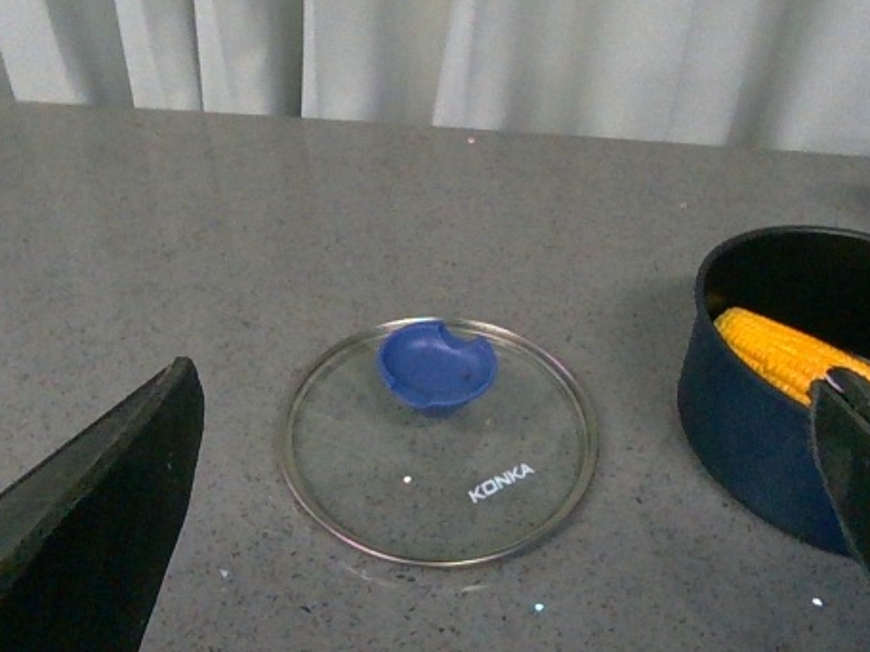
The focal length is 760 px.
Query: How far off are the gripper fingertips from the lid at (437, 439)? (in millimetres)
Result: The gap is 318 millimetres.
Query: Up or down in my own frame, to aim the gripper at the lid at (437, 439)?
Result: Shift down.
